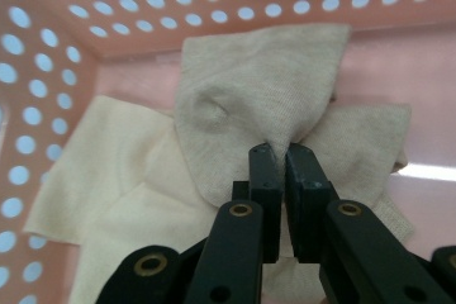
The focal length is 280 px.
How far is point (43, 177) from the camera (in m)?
0.14
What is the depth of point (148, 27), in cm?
15.7
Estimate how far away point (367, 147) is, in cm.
11.8
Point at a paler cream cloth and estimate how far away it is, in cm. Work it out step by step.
Location: (122, 202)
Edges: (40, 191), (408, 116)
Span in pixels = sqrt((408 - 40)**2 + (191 - 116)**2) = 376 px
Physical span ~ 18.0 cm
Depth = focal length * physical span / span in pixels = 280 * 18.0 / 376 = 13.4 cm
